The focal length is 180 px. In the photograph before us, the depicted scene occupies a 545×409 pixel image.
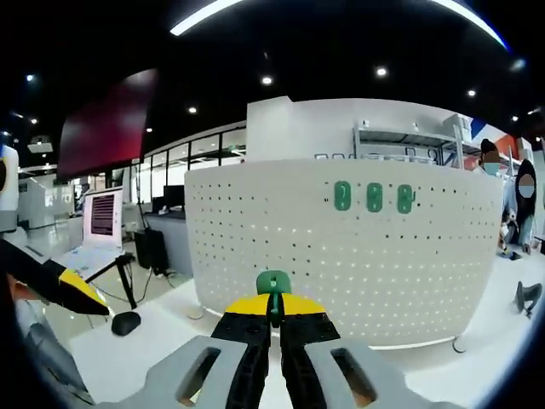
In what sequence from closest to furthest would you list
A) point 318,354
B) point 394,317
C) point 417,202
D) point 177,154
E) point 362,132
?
1. point 318,354
2. point 417,202
3. point 394,317
4. point 362,132
5. point 177,154

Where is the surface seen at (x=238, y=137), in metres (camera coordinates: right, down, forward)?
(-0.789, -1.582, 3.602)

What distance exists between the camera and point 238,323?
0.069 meters

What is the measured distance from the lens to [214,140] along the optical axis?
384.9cm

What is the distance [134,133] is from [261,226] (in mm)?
486

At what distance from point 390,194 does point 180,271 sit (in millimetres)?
2447

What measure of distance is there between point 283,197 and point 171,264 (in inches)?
95.00

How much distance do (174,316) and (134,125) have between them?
22.31 inches

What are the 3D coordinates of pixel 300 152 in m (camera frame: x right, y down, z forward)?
(0.376, -0.888, 2.638)

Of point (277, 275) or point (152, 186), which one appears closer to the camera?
point (277, 275)

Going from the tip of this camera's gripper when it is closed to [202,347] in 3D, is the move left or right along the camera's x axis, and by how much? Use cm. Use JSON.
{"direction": "left", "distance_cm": 3.8}

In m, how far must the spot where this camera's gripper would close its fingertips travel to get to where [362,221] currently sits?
0.180

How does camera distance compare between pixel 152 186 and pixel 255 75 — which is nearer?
pixel 255 75

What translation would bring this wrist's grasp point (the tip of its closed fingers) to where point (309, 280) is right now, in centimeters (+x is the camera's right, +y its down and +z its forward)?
(4.9, 6.8, 17.1)

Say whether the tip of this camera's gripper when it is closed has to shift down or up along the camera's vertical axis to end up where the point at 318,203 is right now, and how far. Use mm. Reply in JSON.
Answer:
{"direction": "up", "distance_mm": 68}

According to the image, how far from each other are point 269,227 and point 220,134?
13.371 ft

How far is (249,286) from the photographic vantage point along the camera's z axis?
350 millimetres

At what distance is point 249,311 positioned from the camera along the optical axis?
8.1cm

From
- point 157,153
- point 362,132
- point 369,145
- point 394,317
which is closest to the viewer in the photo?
point 394,317

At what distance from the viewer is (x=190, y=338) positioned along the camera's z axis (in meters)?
0.301

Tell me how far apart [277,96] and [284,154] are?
1109 mm

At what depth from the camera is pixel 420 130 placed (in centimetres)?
190.3

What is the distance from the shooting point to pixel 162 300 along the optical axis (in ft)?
1.396

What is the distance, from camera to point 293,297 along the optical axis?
0.102 metres

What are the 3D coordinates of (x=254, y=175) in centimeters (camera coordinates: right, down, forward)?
(-3.8, -6.2, 31.5)

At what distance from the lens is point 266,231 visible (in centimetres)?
31.9
